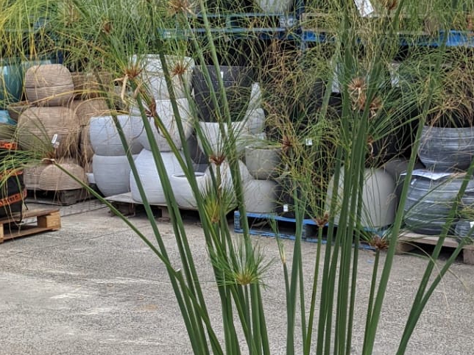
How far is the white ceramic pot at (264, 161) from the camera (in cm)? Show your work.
Edges: (242, 159), (281, 159)
Real size: about 26.3 cm
Apparent size = 281 - 242 = 39 px
Focal length: about 1130 px
Distance from the camera = focal length * real size / apparent size = 1130 * 26.3 / 39 = 762.0 cm
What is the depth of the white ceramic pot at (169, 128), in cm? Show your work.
Edges: (169, 99), (169, 151)
Real size: about 30.7 cm
Apparent size = 151 - 99 = 52 px
Distance from the camera = focal length * real size / apparent size = 1130 * 30.7 / 52 = 667.1 cm
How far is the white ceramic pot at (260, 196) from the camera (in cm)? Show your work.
Edges: (260, 179), (260, 215)
Real size: about 24.8 cm
Apparent size = 215 - 179 = 36 px
Distance from the camera = focal length * real size / apparent size = 1130 * 24.8 / 36 = 778.4 cm
